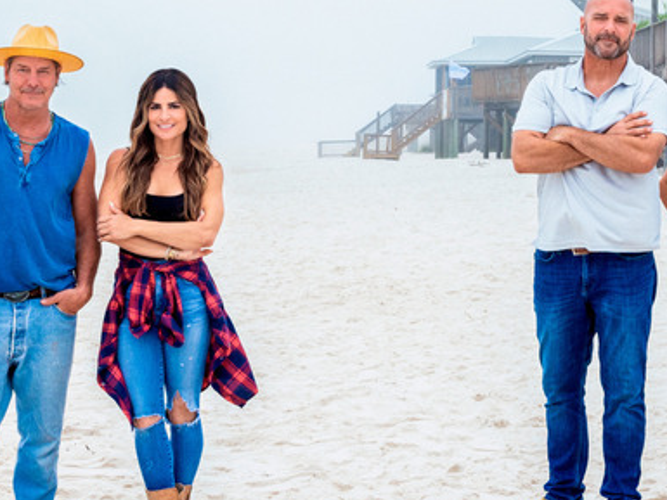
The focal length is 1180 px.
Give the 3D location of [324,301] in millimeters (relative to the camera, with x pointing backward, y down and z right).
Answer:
(-10943, 483, -81)

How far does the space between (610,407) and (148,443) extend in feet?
5.44

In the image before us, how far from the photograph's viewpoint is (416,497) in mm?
5168

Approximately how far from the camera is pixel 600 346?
4.31 metres

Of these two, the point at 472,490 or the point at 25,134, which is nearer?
the point at 25,134

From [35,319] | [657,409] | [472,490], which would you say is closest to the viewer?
[35,319]

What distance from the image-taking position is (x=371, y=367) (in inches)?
320

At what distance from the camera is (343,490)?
5.31 m

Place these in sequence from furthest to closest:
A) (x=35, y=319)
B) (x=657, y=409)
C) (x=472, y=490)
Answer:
(x=657, y=409)
(x=472, y=490)
(x=35, y=319)

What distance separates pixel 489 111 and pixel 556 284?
33.7m

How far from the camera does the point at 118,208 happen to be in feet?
13.3

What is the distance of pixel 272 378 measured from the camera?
7.87 meters

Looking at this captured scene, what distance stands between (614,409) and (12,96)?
238 cm

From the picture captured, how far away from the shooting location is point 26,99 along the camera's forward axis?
3.93 m

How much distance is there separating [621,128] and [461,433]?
104 inches

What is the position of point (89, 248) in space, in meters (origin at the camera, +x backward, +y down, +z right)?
(-4.12, -0.01, -0.86)

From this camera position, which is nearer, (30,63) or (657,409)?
(30,63)

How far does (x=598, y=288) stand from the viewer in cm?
423

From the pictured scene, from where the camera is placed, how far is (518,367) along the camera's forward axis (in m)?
7.96

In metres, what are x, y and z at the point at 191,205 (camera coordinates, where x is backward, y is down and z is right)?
(-4.10, -0.16, -0.50)

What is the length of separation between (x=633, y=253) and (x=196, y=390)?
1614 mm

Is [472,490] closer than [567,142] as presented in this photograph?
No

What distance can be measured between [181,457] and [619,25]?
7.13 ft
